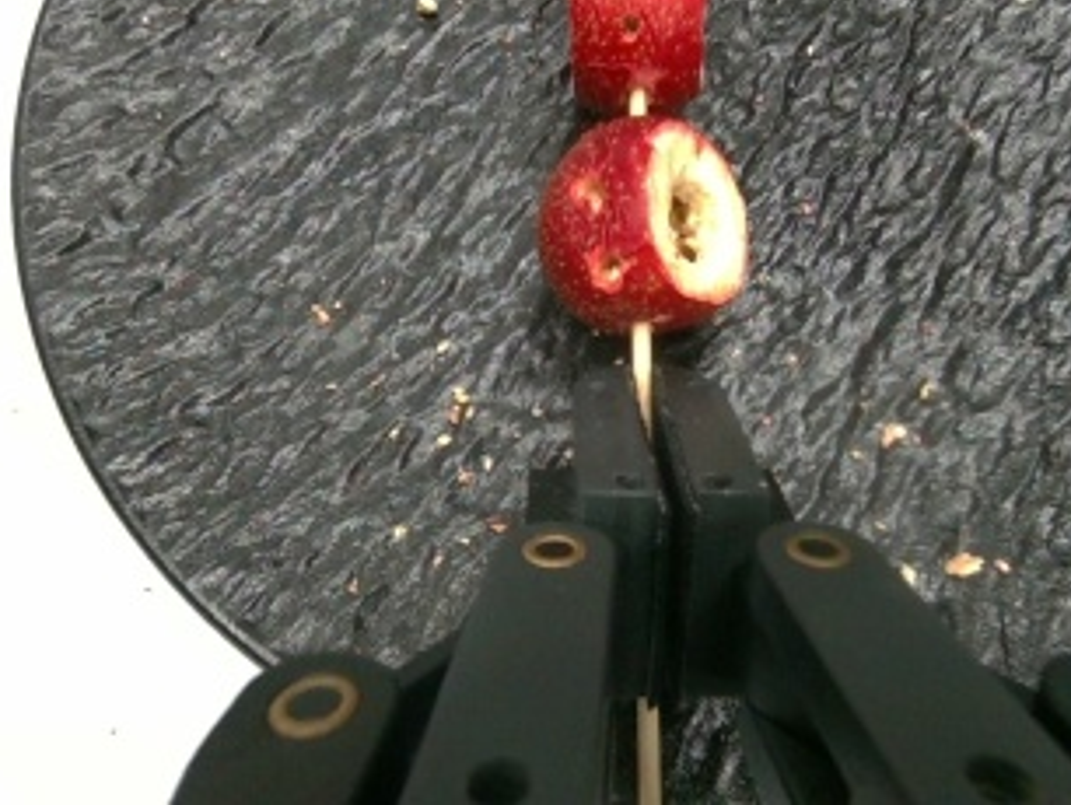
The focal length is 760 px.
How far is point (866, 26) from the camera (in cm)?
13.9
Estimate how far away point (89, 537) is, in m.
0.121
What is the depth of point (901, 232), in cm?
12.8
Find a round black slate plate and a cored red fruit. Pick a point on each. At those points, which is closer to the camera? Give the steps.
Round black slate plate: at (1009, 134), depth ≈ 13.2 cm
Cored red fruit: at (642, 225), depth ≈ 8.8 cm
Depths: 8.8 < 13.2
Answer: cored red fruit
